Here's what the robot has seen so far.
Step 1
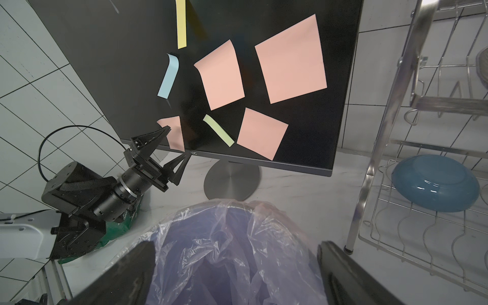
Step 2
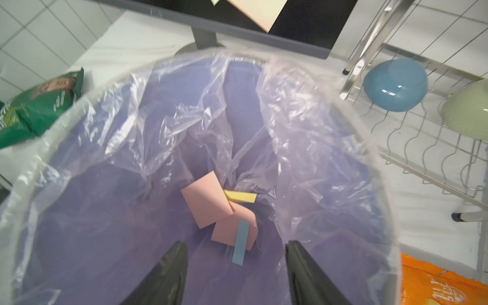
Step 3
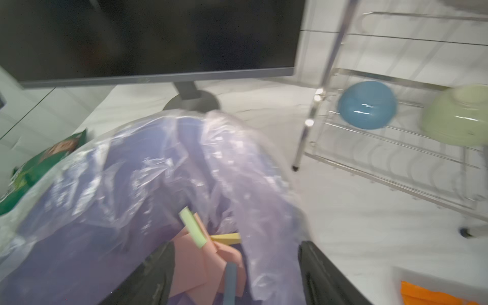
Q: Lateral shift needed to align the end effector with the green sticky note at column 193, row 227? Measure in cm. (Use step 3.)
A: left by 8.2 cm
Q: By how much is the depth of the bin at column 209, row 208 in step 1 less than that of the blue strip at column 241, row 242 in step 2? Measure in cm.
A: 7.4 cm
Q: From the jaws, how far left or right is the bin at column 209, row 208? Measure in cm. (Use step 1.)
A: left by 3.5 cm
